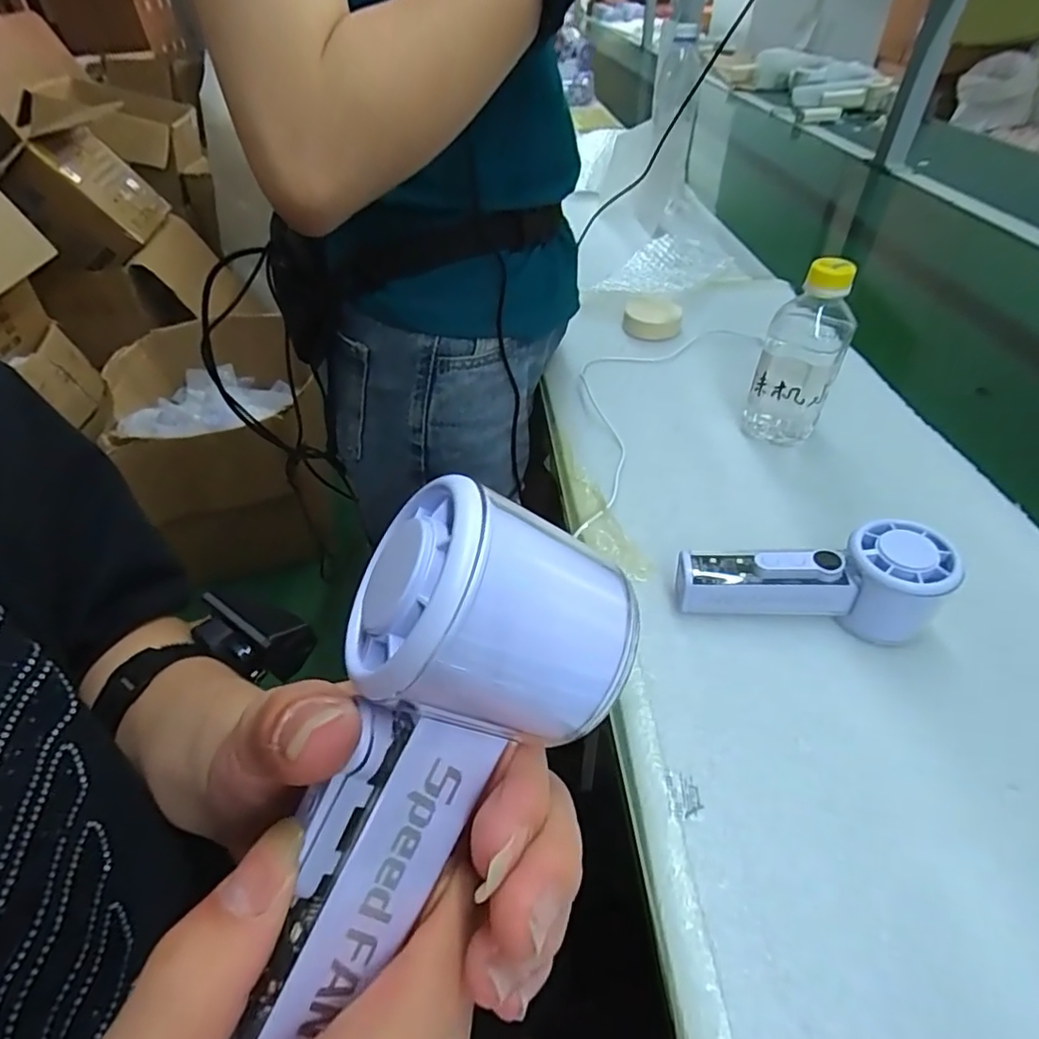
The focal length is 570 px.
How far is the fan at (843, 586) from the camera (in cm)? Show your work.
Edges: (675, 582), (962, 582)
Real size ≈ 17.7 cm
Apparent size = 962 - 675 = 287 px
Distance = focal length · real size / apparent size = 570 · 17.7 / 287 = 35.2 cm
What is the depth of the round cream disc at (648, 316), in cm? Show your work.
Edges: (622, 318), (682, 318)
Real size ≈ 6.6 cm
Apparent size = 682 - 622 = 60 px
Distance = focal length · real size / apparent size = 570 · 6.6 / 60 = 62.7 cm
